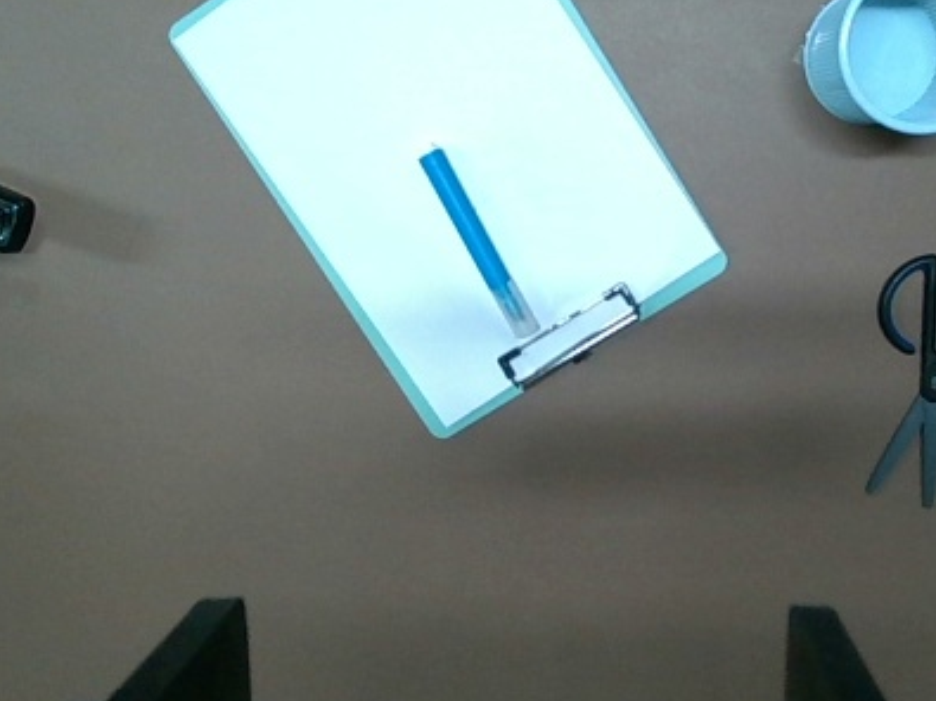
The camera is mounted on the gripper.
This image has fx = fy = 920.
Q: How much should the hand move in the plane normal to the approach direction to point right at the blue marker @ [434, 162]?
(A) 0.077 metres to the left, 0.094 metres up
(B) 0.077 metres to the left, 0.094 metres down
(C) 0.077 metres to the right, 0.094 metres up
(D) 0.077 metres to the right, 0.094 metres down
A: A
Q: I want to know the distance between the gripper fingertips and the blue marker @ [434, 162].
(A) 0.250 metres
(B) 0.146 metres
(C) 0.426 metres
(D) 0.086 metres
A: C
